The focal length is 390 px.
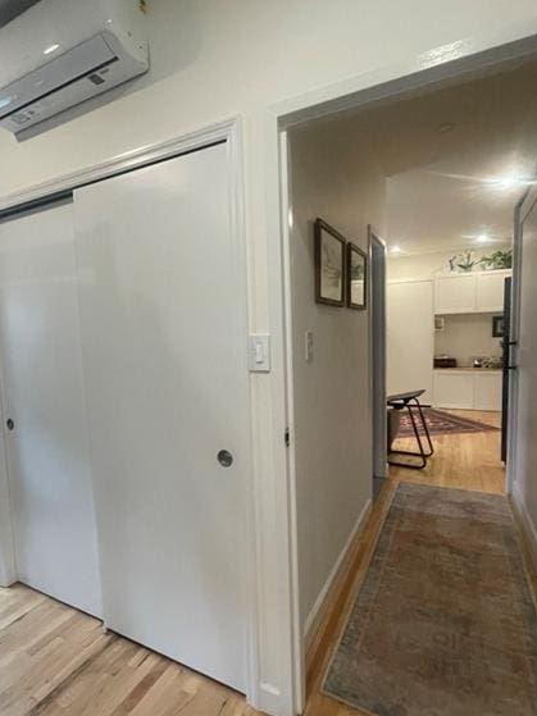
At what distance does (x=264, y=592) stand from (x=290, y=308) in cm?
97

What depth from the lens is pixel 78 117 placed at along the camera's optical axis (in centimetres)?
153

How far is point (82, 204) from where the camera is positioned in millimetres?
1548

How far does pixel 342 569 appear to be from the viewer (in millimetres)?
2190

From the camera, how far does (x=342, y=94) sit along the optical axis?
1.12m

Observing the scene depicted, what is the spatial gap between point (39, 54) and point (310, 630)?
2.45 meters

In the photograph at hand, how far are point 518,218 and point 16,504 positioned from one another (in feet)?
12.7

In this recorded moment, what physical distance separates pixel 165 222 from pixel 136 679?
176cm

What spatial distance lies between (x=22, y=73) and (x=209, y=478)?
5.29 feet

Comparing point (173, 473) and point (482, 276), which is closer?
point (173, 473)

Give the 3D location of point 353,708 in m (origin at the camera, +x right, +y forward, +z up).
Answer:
(0.29, 1.39, -1.25)

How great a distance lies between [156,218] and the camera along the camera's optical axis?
1.40 metres

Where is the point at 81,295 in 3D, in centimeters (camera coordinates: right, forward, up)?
(-80, 159, 26)

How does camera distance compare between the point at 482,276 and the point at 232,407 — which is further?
the point at 482,276

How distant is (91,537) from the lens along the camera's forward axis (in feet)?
5.81

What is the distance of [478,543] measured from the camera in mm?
2523

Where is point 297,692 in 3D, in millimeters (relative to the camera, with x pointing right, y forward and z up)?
(94, 1341, -1161)

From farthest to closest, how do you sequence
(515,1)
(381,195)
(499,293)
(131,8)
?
(499,293)
(381,195)
(131,8)
(515,1)

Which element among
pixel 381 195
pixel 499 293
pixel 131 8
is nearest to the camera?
pixel 131 8

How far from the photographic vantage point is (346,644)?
1686mm

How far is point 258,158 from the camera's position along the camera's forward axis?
1.23 meters

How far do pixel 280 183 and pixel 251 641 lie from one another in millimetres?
1537

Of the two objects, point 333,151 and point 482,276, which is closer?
point 333,151
